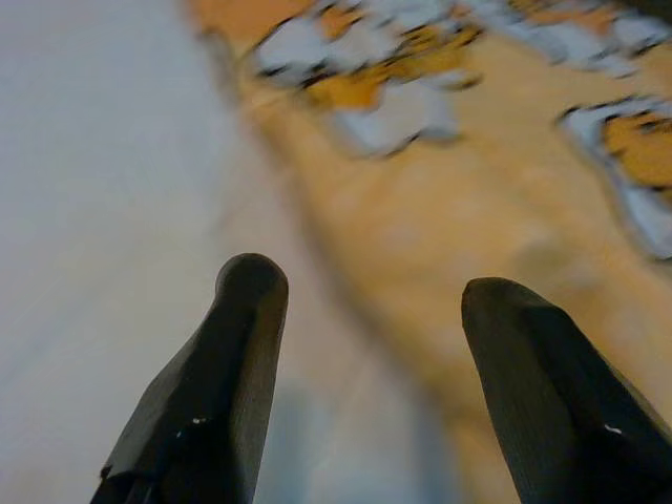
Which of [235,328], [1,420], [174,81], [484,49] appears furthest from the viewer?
[484,49]

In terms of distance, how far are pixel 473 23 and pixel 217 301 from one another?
483 millimetres

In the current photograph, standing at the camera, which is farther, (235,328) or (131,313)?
(131,313)

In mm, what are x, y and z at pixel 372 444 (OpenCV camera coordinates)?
(12, 74, 165)

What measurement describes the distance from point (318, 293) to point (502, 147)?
17.2 cm

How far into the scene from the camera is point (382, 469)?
161 mm

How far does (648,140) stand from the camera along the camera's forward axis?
1.108ft

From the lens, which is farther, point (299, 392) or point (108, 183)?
point (108, 183)

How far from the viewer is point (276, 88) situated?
0.283m

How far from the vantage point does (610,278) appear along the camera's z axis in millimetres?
212

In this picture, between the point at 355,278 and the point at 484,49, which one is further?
the point at 484,49

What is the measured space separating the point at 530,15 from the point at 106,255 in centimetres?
54.4

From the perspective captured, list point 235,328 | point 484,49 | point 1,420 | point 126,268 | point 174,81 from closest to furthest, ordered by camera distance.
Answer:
point 235,328, point 1,420, point 126,268, point 174,81, point 484,49

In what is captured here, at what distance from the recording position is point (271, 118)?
0.269m

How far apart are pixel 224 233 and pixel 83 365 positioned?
0.085 metres

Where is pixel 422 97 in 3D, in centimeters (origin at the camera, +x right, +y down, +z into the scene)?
(5.4, -10.3, 27.9)

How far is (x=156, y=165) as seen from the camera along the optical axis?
0.241m

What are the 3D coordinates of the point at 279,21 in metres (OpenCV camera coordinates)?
(-0.049, -0.190, 0.346)

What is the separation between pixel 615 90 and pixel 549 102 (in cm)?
9.4

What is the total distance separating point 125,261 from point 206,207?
50mm

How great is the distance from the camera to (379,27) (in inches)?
14.59

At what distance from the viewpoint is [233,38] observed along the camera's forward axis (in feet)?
1.068

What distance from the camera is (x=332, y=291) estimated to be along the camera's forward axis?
0.198 metres
